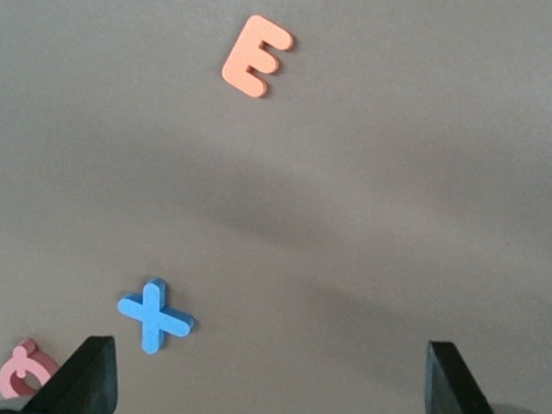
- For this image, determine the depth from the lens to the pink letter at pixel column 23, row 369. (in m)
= 0.292
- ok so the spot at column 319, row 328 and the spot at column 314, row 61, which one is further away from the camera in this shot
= spot at column 319, row 328
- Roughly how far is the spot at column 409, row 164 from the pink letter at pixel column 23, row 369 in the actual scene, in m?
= 0.227
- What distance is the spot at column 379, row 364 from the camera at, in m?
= 0.261
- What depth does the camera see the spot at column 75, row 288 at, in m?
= 0.279
